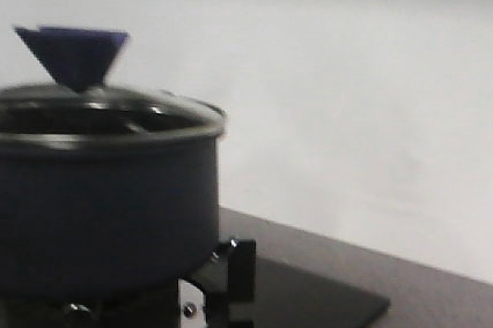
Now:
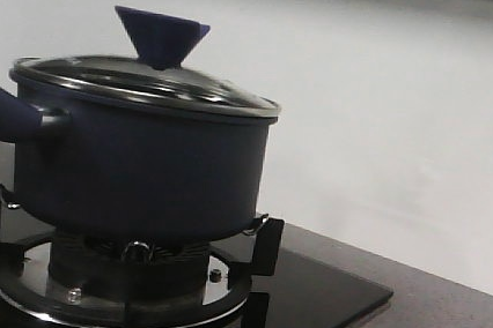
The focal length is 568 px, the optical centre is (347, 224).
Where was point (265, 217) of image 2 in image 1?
[233, 240]
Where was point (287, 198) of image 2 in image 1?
[275, 197]
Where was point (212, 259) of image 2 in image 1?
[184, 288]
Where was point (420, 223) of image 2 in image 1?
[418, 215]
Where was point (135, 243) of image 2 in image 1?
[74, 307]
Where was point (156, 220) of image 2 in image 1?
[97, 277]
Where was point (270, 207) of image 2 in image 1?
[259, 207]
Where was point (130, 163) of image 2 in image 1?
[55, 219]
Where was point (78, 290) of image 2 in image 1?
out of view
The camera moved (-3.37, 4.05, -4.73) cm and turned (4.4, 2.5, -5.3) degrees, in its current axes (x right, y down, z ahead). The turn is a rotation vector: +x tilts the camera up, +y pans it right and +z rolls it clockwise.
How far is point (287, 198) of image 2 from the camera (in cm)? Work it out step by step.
Match in image 1: (275, 197)
Lens distortion: small
Without the rotation = (275, 197) rotated by (-4.4, -2.5, 5.3) degrees = (251, 233)
Disparity in x = 251 − 287 = -36 px
Pixels from centre = 251 − 347 = -96 px
Depth = (focal length × move right − pixels from centre × move ahead) ÷ disparity = (568 × (-3.37) − (-96) × (-4.73)) ÷ (-36) = (-1914.16 − 454.08) ÷ (-36) = -2368.24 ÷ (-36) = 65.8 cm
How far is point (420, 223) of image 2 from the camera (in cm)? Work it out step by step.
Match in image 1: (418, 215)
Lens distortion: small
Without the rotation = (418, 215) rotated by (-4.4, -2.5, 5.3) degrees = (392, 264)
Disparity in y = 264 − 223 = 41 px
Pixels from centre = 264 − 224 = 40 px
Depth = (focal length × move down − pixels from centre × move ahead) ÷ disparity = (568 × 4.05 − 40 × (-4.73)) ÷ 41 = (2300.4 − (-189.2)) ÷ 41 = 2489.6 ÷ 41 = 60.7 cm
